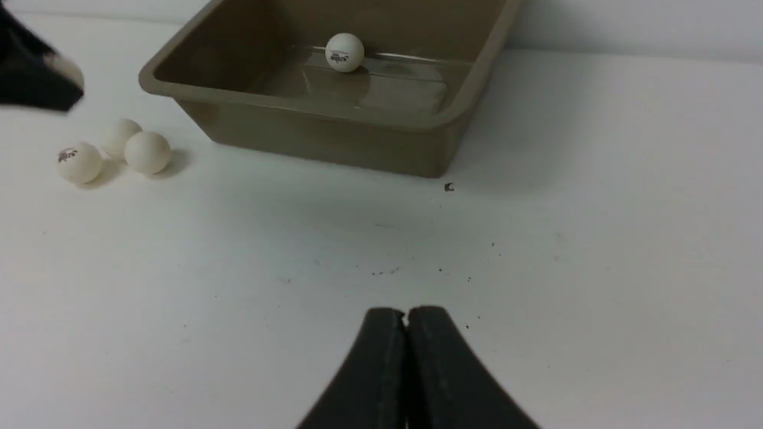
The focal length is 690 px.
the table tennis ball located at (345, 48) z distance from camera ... 697 mm
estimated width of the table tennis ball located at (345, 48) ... 40 mm
